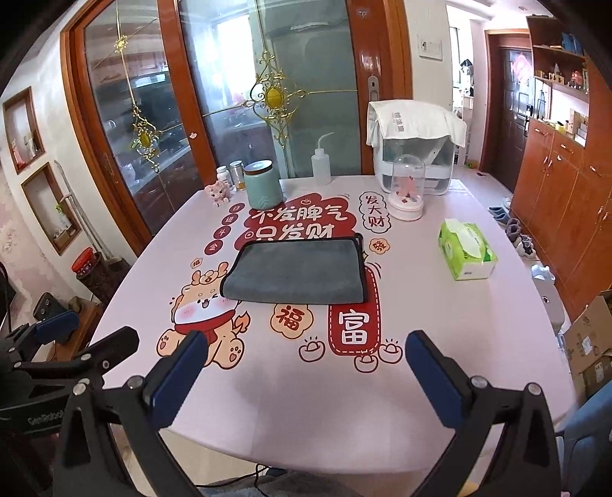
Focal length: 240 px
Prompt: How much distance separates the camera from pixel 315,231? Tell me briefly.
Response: Somewhere near 24.2 inches.

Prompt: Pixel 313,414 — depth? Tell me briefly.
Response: Roughly 11.8 inches from the viewpoint.

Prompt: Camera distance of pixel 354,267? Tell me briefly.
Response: Pixel 354,267 sits about 19.0 inches away.

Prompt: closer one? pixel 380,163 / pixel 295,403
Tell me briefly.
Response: Looks like pixel 295,403.

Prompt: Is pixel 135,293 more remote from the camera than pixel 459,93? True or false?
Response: false

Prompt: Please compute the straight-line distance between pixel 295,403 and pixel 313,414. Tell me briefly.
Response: Somewhere around 1.3 inches.

